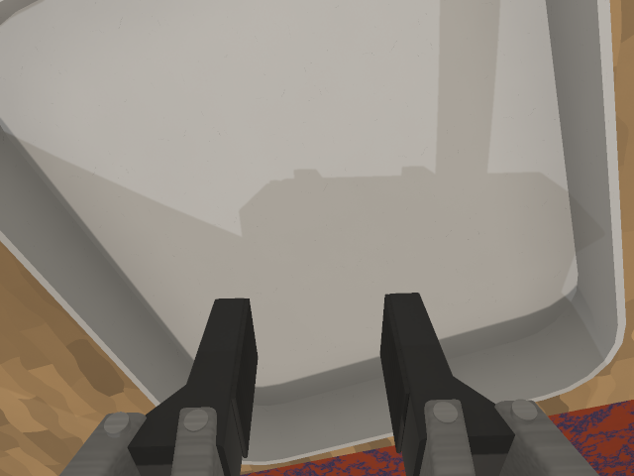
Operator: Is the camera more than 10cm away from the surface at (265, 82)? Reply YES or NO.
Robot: YES.
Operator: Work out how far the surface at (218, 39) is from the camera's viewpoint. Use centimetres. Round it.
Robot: Around 20cm.
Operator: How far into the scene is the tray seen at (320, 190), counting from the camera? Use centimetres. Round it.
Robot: Around 25cm.
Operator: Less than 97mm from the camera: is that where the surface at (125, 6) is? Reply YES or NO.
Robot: NO.
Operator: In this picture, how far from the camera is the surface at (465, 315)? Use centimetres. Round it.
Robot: Around 30cm.
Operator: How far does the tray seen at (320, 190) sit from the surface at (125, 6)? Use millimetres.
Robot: Around 121mm.
